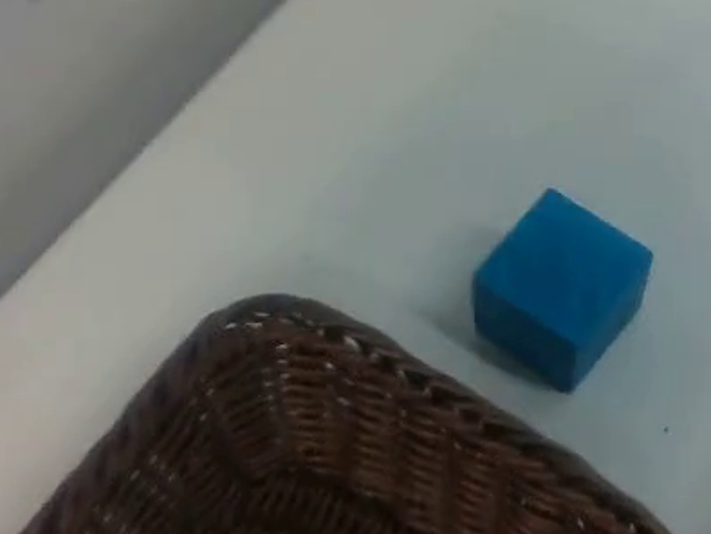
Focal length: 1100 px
| depth at the surface at x=269, y=437 (mm) | 413 |
| the surface at x=572, y=253 depth (mm) | 411 |
| the surface at x=493, y=208 camera distance (mm) | 484 |
| the surface at x=426, y=423 depth (mm) | 375 |
